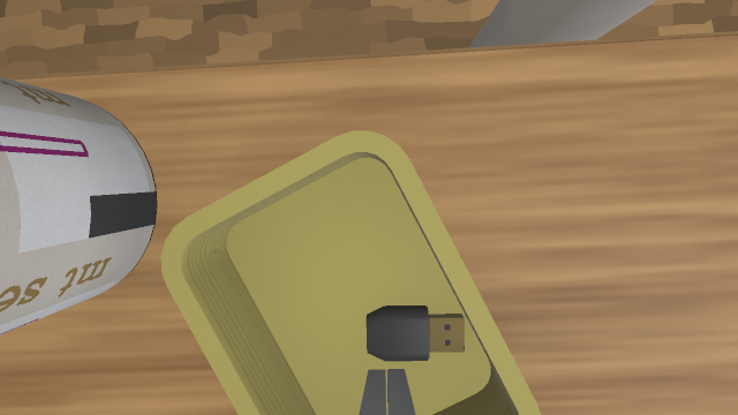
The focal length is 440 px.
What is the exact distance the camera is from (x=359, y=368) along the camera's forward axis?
0.515ft

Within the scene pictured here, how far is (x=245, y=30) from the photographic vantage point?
1.060 meters

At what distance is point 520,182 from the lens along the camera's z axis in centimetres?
15.3

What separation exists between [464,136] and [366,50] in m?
0.968

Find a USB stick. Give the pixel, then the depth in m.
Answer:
[413, 332], 0.147 m

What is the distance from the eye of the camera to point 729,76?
0.149 metres

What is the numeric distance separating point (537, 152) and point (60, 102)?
0.151 metres

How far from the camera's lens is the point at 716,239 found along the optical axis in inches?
6.00

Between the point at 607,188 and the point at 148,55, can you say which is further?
the point at 148,55

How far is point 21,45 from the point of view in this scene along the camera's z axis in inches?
42.58

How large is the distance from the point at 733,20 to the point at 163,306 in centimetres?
134.5

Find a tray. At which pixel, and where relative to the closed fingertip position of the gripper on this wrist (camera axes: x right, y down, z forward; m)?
[323,284], offset (-0.022, -0.034, 0.018)

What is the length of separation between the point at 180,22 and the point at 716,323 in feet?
3.884

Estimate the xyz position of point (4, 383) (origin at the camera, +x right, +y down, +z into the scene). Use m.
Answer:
(-0.137, 0.066, 0.165)

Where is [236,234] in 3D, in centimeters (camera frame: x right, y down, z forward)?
(-4.7, 1.0, 15.5)

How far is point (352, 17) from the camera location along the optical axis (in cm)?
104.9

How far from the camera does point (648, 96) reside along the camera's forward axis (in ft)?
0.492
